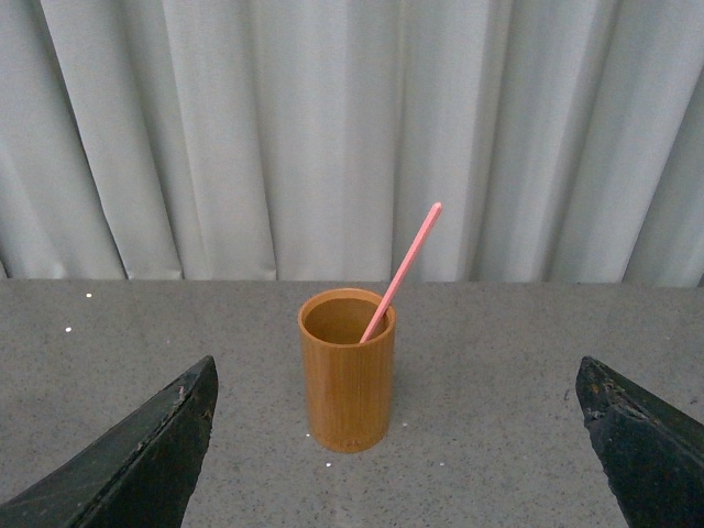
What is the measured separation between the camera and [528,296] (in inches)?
24.37

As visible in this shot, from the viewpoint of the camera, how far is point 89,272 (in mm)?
656

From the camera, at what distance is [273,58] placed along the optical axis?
525 mm

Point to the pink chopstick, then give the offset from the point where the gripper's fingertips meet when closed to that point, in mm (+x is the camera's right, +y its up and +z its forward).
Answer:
[402,270], offset (34, 22, 271)

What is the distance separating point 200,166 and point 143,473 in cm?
53.3

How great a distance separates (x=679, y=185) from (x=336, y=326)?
0.54 metres

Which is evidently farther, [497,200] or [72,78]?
[497,200]

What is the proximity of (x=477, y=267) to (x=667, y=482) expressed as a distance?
2.134 feet

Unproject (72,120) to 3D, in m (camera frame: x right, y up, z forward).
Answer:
(-0.350, 0.187, 0.542)

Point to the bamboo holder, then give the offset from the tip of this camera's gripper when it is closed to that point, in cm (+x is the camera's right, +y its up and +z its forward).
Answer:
(347,385), offset (-1.2, -7.2, 25.6)

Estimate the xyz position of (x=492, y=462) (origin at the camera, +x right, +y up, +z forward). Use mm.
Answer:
(126, -174, 393)

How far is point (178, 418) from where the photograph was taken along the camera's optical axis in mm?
80

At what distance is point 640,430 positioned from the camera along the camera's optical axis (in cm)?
8.0

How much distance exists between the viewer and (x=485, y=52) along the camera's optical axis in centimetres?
49.4

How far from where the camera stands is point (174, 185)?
60.2 cm

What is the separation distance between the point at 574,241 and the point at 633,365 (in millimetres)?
238

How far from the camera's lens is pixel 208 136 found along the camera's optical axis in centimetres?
53.2

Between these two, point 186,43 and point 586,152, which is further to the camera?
point 586,152

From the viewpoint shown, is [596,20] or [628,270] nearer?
[596,20]
